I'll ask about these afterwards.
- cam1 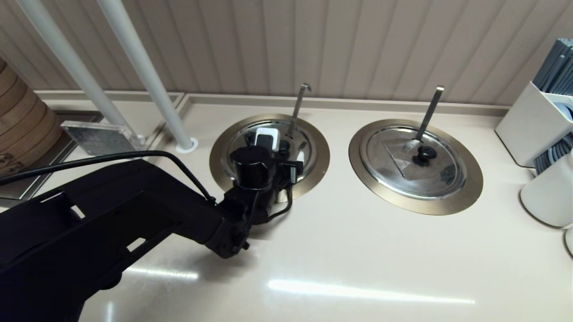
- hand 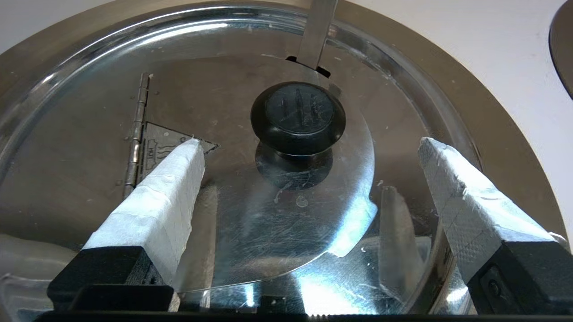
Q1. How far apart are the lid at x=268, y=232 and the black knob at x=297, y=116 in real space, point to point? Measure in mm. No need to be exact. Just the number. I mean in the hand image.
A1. 52

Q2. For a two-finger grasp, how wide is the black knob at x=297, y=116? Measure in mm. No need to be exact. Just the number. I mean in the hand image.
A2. 43

